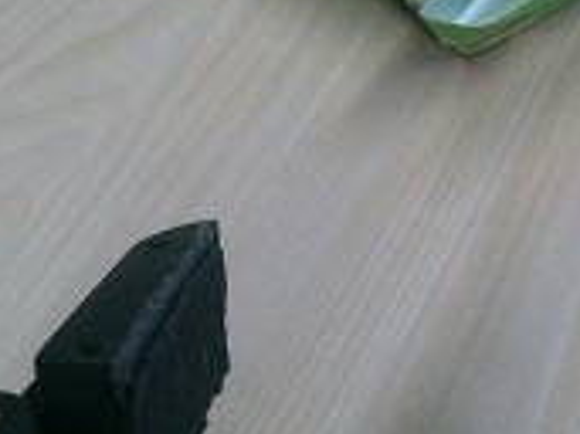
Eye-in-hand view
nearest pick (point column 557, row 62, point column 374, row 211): Point column 374, row 211.
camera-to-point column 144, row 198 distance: 0.178 meters.
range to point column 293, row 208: 0.176 meters.
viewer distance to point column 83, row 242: 0.172 meters.
